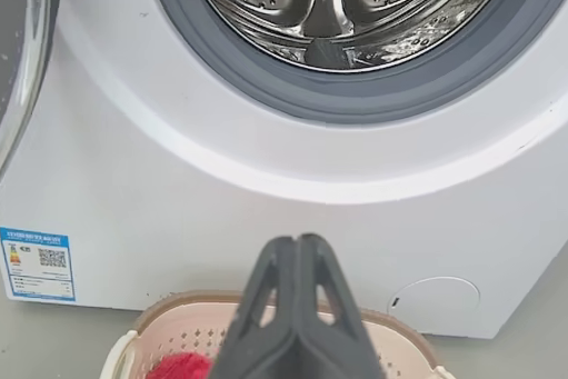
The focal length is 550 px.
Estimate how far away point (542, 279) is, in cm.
88.4
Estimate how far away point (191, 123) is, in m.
0.497
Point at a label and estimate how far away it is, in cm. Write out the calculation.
Position in the image: (37, 250)
Endpoints: (6, 263), (70, 263)
Span in the image = 70 - 6 = 64 px
True span ≈ 6.9 cm
Distance from the camera = focal length * true span / span in the image = 550 * 6.9 / 64 = 59.3 cm
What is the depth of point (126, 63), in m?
0.456
